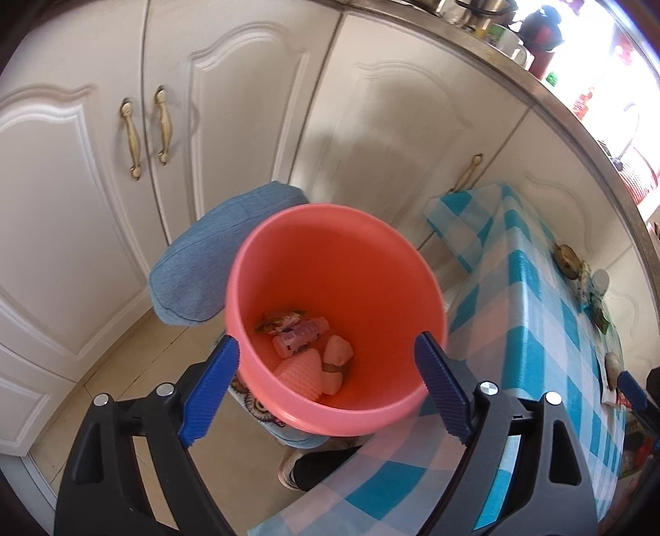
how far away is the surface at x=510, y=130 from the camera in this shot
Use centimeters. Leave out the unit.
32.7
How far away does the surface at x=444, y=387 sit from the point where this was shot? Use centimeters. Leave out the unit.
7.9
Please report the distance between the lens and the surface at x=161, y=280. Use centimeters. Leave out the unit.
22.2
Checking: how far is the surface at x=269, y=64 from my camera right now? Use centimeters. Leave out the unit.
33.3
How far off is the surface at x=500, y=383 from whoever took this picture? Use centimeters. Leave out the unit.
13.2
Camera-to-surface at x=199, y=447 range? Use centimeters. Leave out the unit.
44.6
